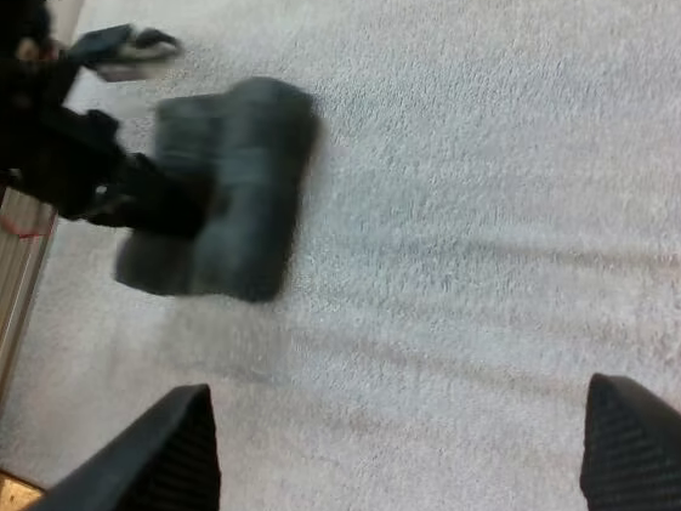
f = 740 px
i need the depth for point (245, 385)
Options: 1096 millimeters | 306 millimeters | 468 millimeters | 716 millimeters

468 millimeters

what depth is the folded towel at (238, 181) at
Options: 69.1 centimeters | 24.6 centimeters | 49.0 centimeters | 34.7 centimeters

49.0 centimeters

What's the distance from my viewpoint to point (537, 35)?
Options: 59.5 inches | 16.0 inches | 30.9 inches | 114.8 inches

16.0 inches

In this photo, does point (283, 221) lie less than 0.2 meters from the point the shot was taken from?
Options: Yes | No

No

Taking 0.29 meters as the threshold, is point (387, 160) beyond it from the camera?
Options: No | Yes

Yes

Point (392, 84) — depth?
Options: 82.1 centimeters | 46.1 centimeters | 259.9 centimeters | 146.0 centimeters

46.1 centimeters

